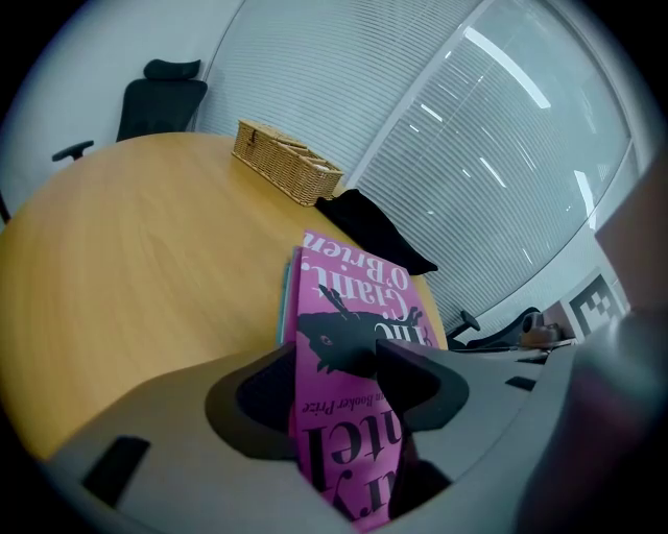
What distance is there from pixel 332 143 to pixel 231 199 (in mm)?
507

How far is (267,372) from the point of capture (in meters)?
0.06

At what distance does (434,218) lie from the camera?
0.58 m

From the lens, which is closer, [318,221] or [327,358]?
[327,358]

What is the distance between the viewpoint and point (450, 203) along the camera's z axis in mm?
531

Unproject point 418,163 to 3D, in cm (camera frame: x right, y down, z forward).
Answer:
(31.1, -39.2, 49.2)

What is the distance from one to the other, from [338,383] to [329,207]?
32.7 centimetres

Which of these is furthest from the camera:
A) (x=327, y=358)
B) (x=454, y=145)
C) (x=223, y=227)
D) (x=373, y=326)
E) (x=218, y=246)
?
(x=454, y=145)

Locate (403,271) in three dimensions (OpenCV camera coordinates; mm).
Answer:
(83, 6, 184)

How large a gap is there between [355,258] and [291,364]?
105 millimetres

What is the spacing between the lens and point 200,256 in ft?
0.47

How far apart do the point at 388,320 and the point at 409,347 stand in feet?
0.17

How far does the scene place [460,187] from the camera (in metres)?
0.48

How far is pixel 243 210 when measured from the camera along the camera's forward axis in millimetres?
222

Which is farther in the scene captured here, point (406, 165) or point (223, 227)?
point (406, 165)

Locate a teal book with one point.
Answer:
(284, 301)

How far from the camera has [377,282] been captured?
0.16 metres

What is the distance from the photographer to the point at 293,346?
0.257ft

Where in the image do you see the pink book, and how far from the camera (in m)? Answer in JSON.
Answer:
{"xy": [355, 312], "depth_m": 0.109}
